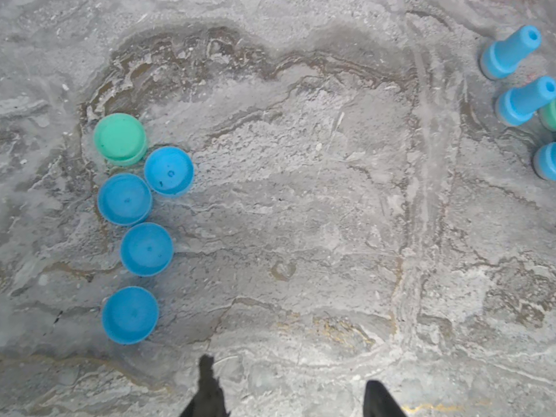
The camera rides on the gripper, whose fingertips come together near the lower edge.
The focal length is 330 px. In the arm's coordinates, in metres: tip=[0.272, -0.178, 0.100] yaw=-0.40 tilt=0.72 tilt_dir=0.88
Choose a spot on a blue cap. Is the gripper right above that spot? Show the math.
Blue cap: pixel (131, 308)
Going straight down, the gripper lands at: (254, 348)
Gap right in the picture ≈ -0.064 m
Gap up in the picture ≈ 0.022 m
Picture right, in the arm's axes = (cos(yaw), sin(yaw)) = (cos(-0.40), sin(-0.40)) = (0.921, -0.389)
Picture up, in the arm's axes = (-sin(yaw), cos(yaw)) = (0.389, 0.921)
Move = gap right · picture right + gap up · picture up = -0.064 · (0.921, -0.389) + 0.022 · (0.389, 0.921) = (-0.050, 0.045) m
New position = tip + move = (0.272, -0.178) + (-0.050, 0.045) = (0.222, -0.133) m
Length of the move = √((-0.050)² + 0.045²) = 0.067 m
Lined up (within 0.02 m)? 0.067 ≥ 0.02, so no
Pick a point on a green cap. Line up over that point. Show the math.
Green cap: pixel (121, 142)
Going straight down, the gripper lands at: (254, 348)
Gap right in the picture ≈ -0.077 m
Gap up in the picture ≈ 0.104 m
Picture right, in the arm's axes = (cos(yaw), sin(yaw)) = (cos(-0.40), sin(-0.40)) = (0.921, -0.389)
Picture up, in the arm's axes = (-sin(yaw), cos(yaw)) = (0.389, 0.921)
Move = gap right · picture right + gap up · picture up = -0.077 · (0.921, -0.389) + 0.104 · (0.389, 0.921) = (-0.030, 0.126) m
New position = tip + move = (0.272, -0.178) + (-0.030, 0.126) = (0.242, -0.052) m
Length of the move = √((-0.030)² + 0.126²) = 0.130 m
Already lined up (within 0.02 m)? 0.130 ≥ 0.02, so no
